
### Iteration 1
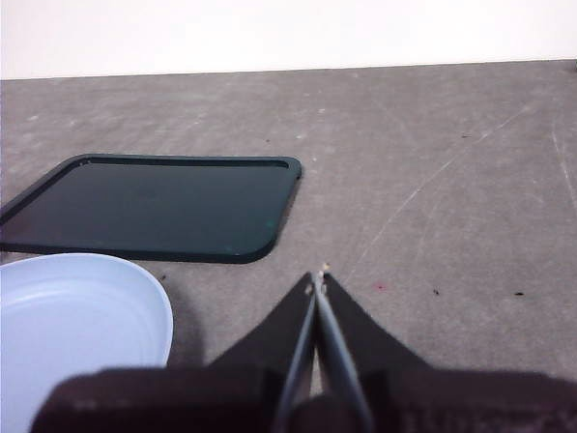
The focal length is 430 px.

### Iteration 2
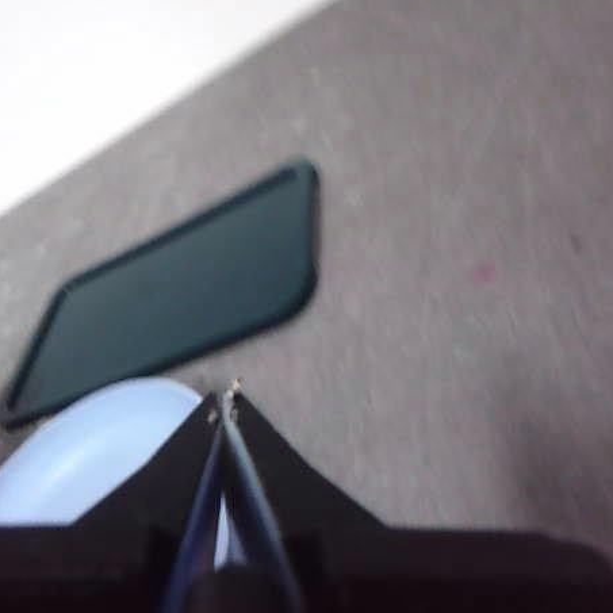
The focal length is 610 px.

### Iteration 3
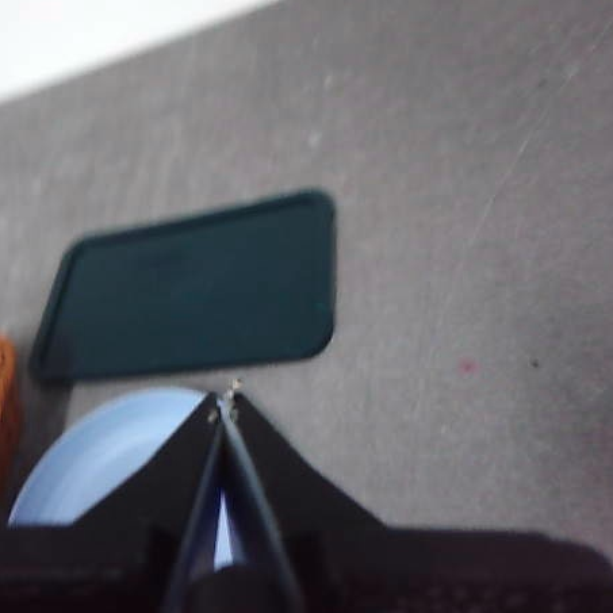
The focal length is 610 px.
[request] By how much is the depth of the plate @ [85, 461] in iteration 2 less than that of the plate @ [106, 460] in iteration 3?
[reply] 8.6 cm.
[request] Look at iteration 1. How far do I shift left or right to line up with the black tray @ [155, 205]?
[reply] Left 14.8 cm.
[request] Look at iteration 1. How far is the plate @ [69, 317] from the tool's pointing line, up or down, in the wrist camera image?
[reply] Down 11.3 cm.
